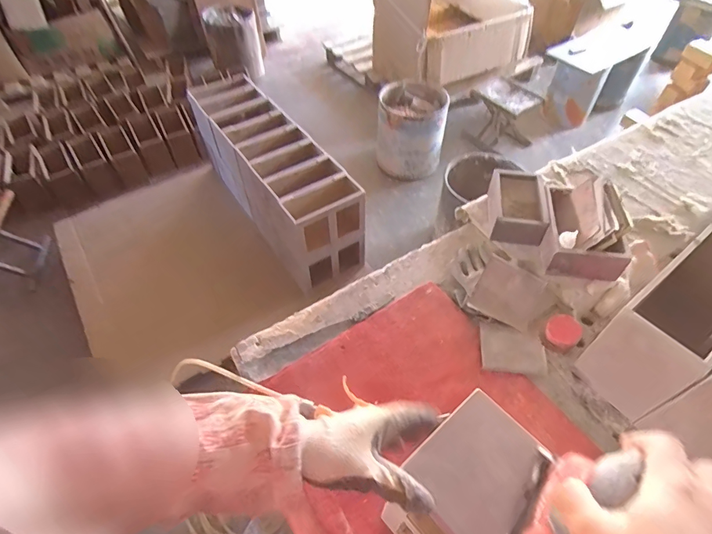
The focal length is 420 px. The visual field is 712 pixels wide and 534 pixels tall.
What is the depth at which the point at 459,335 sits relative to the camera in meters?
0.792

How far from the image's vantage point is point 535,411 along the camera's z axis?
0.705 metres

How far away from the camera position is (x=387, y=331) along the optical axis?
798 millimetres

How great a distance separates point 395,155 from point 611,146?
1.260m

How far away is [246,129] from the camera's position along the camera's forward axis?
5.701 feet

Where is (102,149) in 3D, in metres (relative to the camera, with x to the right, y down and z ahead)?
(-1.379, -0.640, 2.269)

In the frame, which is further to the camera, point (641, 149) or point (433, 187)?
point (433, 187)

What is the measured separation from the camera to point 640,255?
2.827ft

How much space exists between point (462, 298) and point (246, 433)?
0.562 metres

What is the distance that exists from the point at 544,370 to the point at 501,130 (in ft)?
6.219

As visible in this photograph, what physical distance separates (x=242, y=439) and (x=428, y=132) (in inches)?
77.38

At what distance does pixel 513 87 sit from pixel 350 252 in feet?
4.964

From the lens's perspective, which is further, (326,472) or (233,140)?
(233,140)

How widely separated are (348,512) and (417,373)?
0.249 meters

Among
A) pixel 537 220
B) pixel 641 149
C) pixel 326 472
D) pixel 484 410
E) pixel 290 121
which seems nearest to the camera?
pixel 326 472

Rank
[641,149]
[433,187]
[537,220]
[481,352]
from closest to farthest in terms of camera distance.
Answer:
1. [481,352]
2. [537,220]
3. [641,149]
4. [433,187]

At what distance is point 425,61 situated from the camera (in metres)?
2.302

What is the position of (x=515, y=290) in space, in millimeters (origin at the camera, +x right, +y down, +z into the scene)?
(315, 46, 820)

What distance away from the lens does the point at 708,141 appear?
111.1cm

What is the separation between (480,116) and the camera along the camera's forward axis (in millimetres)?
2648

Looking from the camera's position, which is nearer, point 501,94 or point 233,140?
point 233,140

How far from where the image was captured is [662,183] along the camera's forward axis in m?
1.005

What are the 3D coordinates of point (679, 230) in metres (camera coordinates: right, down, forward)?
(0.698, -0.079, 0.897)
